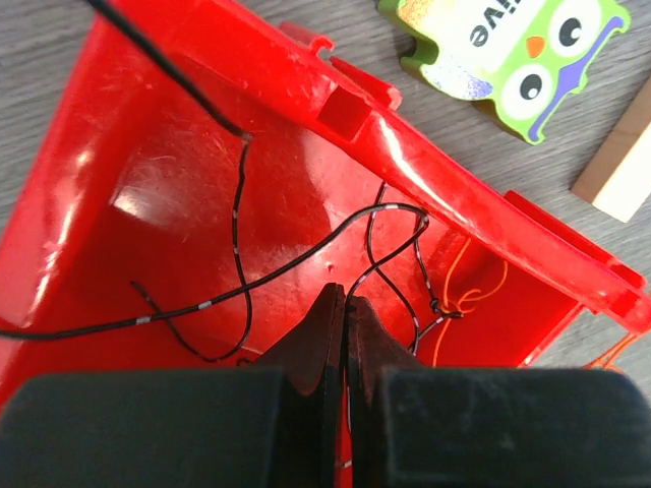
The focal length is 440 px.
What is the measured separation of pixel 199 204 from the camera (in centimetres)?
15.3

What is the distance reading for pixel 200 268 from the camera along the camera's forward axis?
0.164m

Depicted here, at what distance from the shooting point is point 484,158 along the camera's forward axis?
16.7 cm

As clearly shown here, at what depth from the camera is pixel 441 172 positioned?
0.076 meters

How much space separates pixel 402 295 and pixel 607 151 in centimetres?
10.2

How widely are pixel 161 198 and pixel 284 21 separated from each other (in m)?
0.068

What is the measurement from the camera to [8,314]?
0.076 m

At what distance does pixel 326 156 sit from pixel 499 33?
0.216 feet

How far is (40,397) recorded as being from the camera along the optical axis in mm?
37

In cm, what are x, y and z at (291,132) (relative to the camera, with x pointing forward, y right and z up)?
(14.6, -1.1, 3.7)

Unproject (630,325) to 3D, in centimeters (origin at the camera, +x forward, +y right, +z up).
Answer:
(10.9, 8.0, -2.1)

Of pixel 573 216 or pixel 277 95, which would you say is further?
pixel 573 216

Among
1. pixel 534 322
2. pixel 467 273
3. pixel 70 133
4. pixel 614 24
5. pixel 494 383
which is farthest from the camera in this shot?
pixel 467 273

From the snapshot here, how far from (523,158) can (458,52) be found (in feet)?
0.205

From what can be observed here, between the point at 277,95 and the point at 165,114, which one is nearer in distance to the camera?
the point at 277,95

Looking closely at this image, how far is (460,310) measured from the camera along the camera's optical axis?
191 millimetres

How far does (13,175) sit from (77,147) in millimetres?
95

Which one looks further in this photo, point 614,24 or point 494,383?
point 614,24

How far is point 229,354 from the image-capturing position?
0.181 meters

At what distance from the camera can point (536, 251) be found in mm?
91

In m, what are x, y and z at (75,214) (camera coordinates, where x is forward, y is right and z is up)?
(0.071, -0.039, 0.005)

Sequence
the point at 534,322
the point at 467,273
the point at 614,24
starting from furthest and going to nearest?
the point at 467,273 → the point at 534,322 → the point at 614,24
